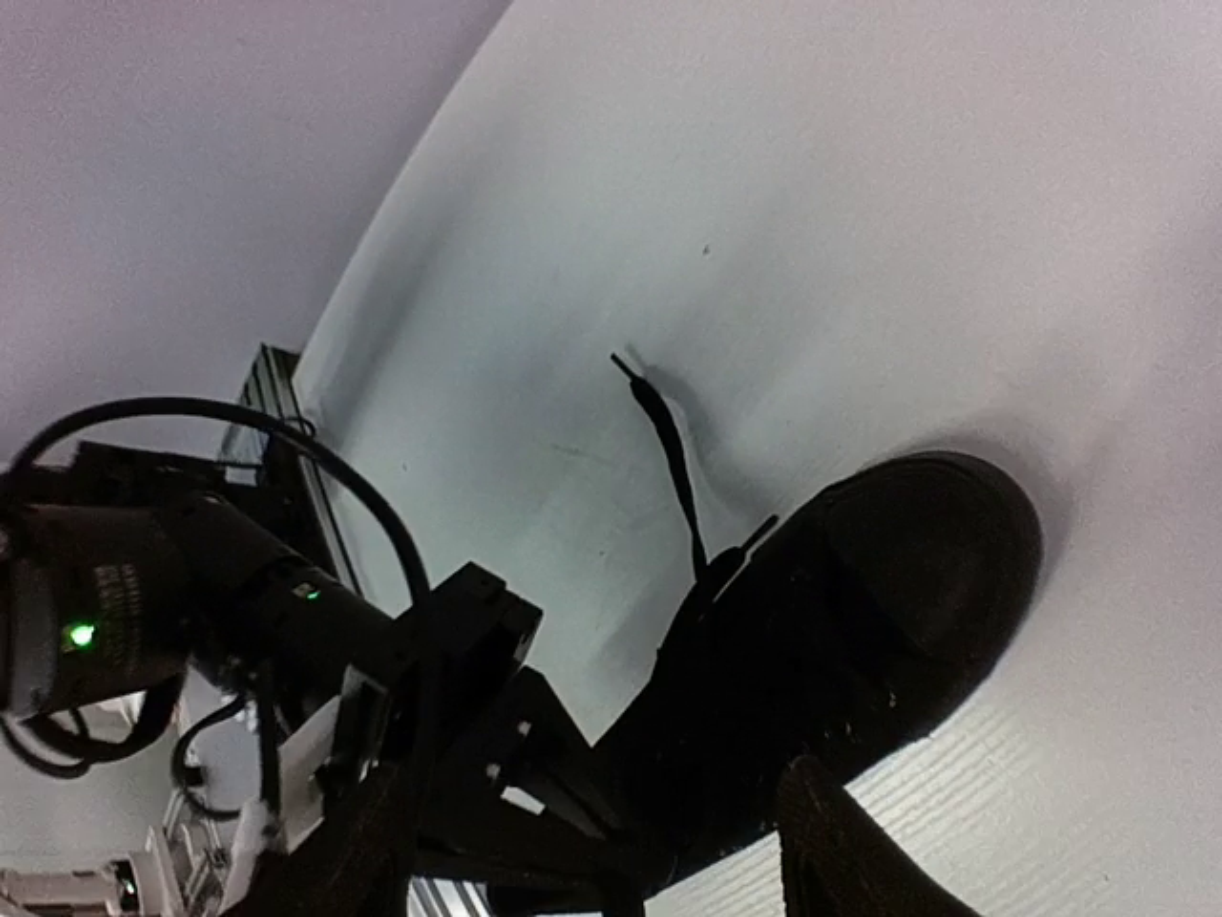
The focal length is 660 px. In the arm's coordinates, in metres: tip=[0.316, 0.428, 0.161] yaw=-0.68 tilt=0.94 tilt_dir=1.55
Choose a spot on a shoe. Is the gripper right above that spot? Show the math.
Shoe: at (829, 648)
Going straight down, the gripper lands at: (851, 696)
Error right in the picture: about -0.007 m
Error up in the picture: about 0.015 m
Picture right, in the arm's axes = (cos(yaw), sin(yaw)) = (cos(-0.68), sin(-0.68)) = (0.778, -0.629)
Picture up, in the arm's axes = (-sin(yaw), cos(yaw)) = (0.629, 0.778)
Move = error right * picture right + error up * picture up = -0.007 * (0.778, -0.629) + 0.015 * (0.629, 0.778) = (0.004, 0.016) m
Target = tip + move = (0.316, 0.428) + (0.004, 0.016) = (0.320, 0.444) m
Distance to move = sqrt(0.004^2 + 0.016^2) = 0.016 m
Lined up (within 0.02 m)? 0.016 < 0.02, so yes
